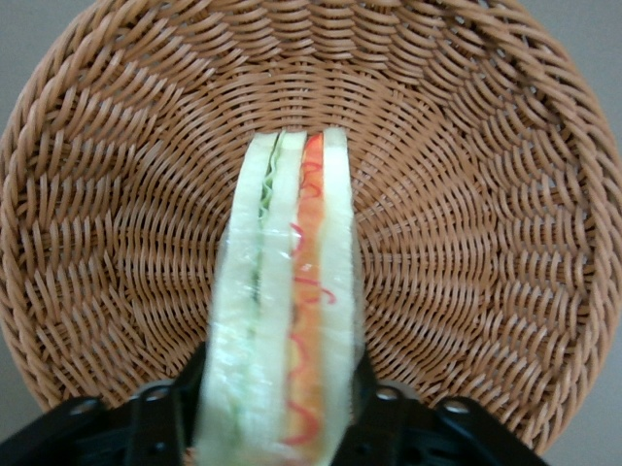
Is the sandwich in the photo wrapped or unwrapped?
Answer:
Wrapped in clear film
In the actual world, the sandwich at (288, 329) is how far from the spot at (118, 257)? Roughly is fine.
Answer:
Just about 14cm.
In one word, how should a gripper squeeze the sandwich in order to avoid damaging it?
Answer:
Gently
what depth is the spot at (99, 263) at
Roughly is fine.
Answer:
It's roughly 21cm from the lens.
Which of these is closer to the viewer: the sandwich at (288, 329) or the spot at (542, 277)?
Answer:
The sandwich at (288, 329).
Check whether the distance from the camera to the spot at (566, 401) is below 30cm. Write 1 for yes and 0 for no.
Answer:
1
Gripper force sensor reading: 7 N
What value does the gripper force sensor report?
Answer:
The gripper force sensor reports 7 N.
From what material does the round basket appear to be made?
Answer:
Woven wicker
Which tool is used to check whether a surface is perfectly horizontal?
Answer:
A spirit level
